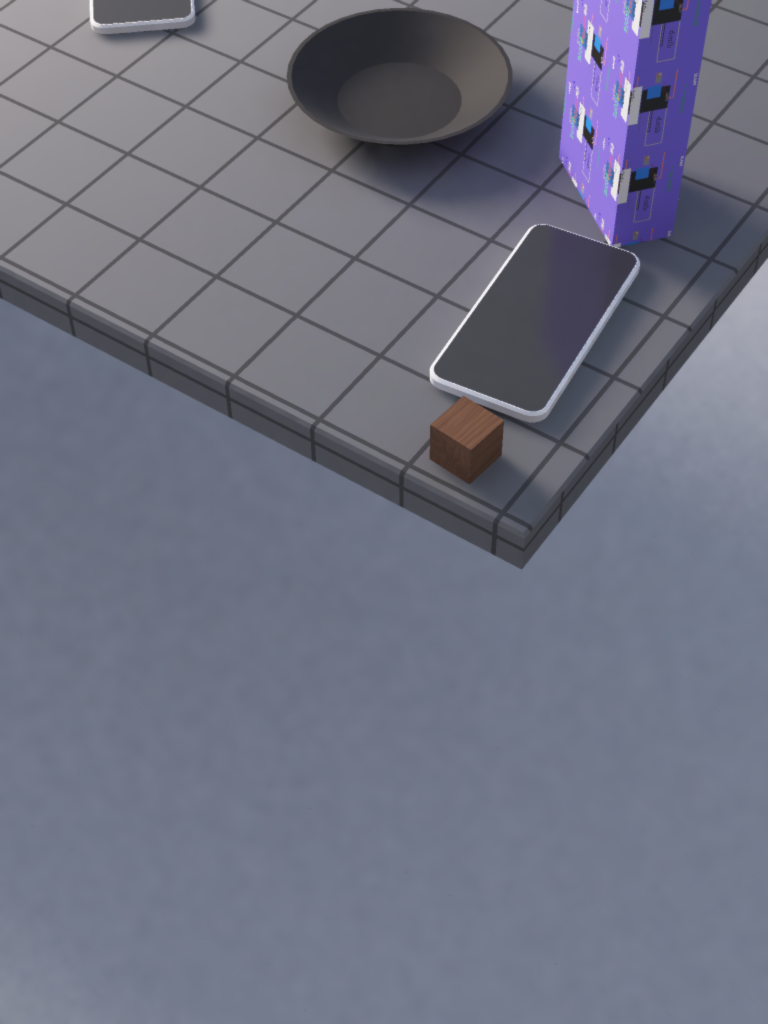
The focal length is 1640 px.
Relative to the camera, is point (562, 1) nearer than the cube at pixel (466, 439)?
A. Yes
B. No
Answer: B.
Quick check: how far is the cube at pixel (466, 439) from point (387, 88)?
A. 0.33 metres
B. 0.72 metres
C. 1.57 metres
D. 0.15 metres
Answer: A.
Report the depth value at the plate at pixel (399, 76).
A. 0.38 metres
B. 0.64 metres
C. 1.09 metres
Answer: C.
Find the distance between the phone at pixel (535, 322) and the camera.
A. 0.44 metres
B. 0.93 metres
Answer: B.
